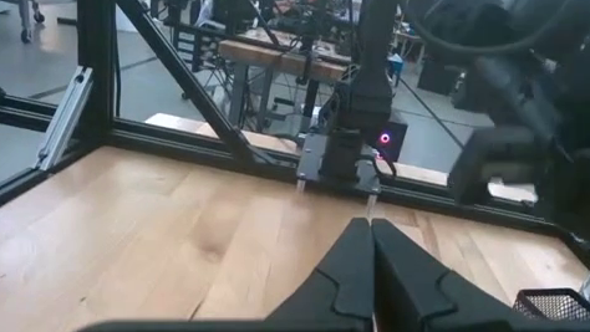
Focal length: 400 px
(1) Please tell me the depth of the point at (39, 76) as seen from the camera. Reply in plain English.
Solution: The distance between the lens and the point at (39, 76) is 317.3 cm.
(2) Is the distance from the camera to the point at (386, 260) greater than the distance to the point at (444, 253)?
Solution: no
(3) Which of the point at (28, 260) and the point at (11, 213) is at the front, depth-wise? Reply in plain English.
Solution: Weighing the point at (28, 260) against the point at (11, 213) for camera distance, the nearer is the point at (28, 260).
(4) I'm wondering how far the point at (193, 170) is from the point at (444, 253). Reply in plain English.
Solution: The straight-line distance between the point at (444, 253) and the point at (193, 170) is 36.2 cm.
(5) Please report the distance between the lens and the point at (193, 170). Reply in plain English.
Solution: The point at (193, 170) sits 58.9 cm from the camera.
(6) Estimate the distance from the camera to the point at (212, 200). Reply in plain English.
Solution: The point at (212, 200) appears at a camera distance of 51.9 cm.
